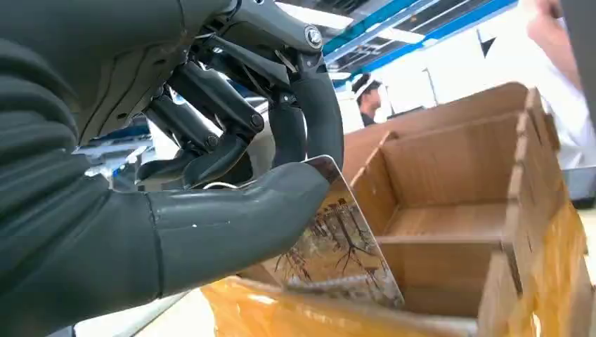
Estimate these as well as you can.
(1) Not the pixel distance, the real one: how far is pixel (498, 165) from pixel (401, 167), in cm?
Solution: 6.1
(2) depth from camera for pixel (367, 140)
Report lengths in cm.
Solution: 25.8
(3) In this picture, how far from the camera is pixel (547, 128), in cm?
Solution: 16.8
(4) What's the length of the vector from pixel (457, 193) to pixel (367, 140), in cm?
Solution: 8.6
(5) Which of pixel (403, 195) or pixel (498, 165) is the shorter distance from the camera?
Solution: pixel (498, 165)
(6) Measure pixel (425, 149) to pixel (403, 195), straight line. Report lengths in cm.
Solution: 4.0
